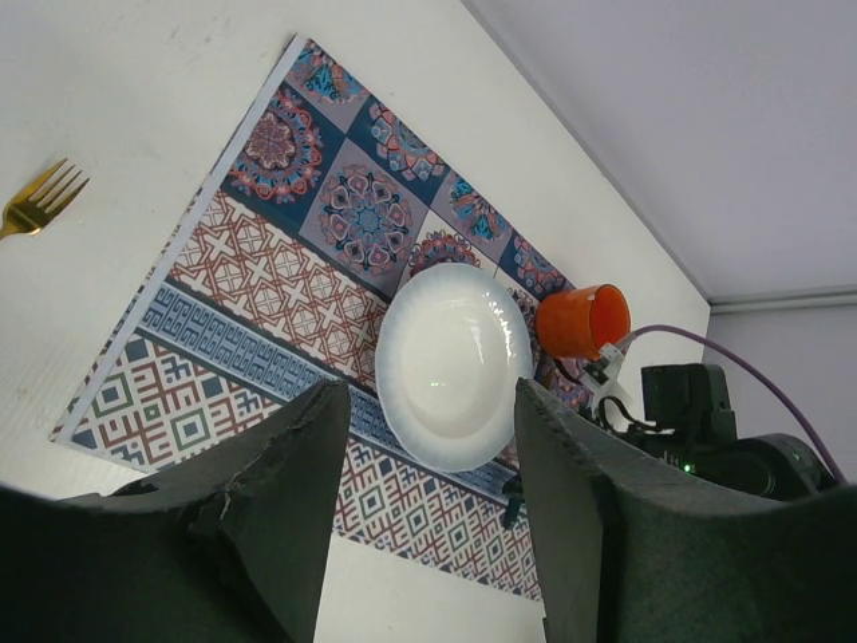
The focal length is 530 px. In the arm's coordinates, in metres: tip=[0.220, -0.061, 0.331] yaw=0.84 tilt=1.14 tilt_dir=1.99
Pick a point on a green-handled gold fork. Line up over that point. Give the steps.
Green-handled gold fork: at (46, 197)
Spot straight below the gripper: (155, 384)
Error right in the picture ≈ -0.075 m
Error up in the picture ≈ 0.126 m
Picture right, in the arm's axes = (cos(yaw), sin(yaw)) = (cos(0.84), sin(0.84)) = (0.667, 0.745)
Picture up, in the arm's axes = (-sin(yaw), cos(yaw)) = (-0.745, 0.667)
Move = error right × picture right + error up × picture up = -0.075 × (0.667, 0.745) + 0.126 × (-0.745, 0.667) = (-0.144, 0.028) m
Goal = tip + move = (0.220, -0.061) + (-0.144, 0.028) = (0.076, -0.033) m
Length of the move = √((-0.144)² + 0.028²) = 0.147 m
Lined up to begin with (within 0.02 m)? 0.147 ≥ 0.02, so no
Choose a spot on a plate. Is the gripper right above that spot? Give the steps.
Plate: at (453, 354)
Spot straight below the gripper: (155, 384)
Error right in the picture ≈ 0.286 m
Error up in the picture ≈ 0.032 m
Picture right, in the arm's axes = (cos(yaw), sin(yaw)) = (cos(0.84), sin(0.84)) = (0.667, 0.745)
Picture up, in the arm's axes = (-sin(yaw), cos(yaw)) = (-0.745, 0.667)
Move = error right × picture right + error up × picture up = 0.286 × (0.667, 0.745) + 0.032 × (-0.745, 0.667) = (0.167, 0.234) m
Goal = tip + move = (0.220, -0.061) + (0.167, 0.234) = (0.387, 0.173) m
Length of the move = √(0.167² + 0.234²) = 0.287 m
Lined up (within 0.02 m)? 0.287 ≥ 0.02, so no
